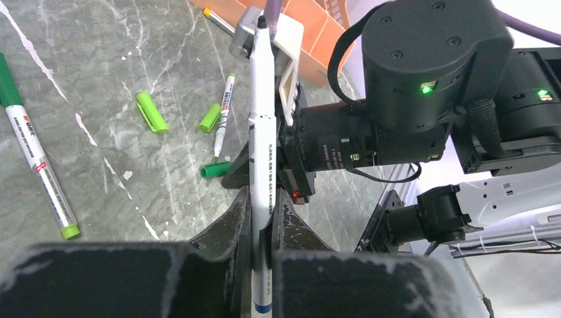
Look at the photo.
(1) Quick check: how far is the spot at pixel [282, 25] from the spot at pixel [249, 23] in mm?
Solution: 23 mm
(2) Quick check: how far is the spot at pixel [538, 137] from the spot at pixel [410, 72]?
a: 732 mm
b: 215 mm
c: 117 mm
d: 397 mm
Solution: c: 117 mm
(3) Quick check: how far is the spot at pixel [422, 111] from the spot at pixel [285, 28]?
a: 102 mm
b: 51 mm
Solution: a: 102 mm
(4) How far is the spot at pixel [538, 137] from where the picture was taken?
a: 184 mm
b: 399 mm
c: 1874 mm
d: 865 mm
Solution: a: 184 mm
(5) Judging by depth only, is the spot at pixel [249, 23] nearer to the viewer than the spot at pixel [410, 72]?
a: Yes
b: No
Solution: b: No
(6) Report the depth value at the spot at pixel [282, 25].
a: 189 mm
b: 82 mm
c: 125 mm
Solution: a: 189 mm
